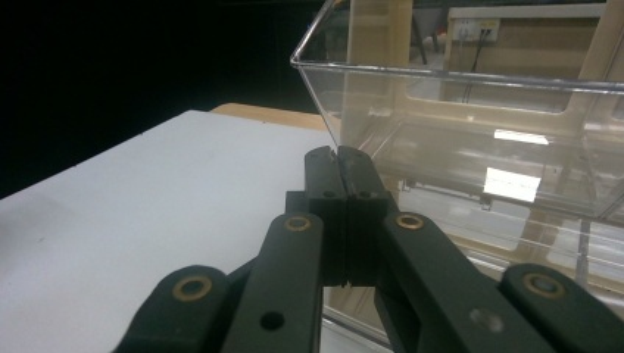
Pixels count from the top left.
Looking through the camera, point (529, 302) is about 53 mm away.
Looking through the camera, point (281, 72) is about 1435 mm away.
Looking through the camera, point (302, 128) is about 562 mm away.
Looking through the camera, point (108, 289) is about 299 mm away.
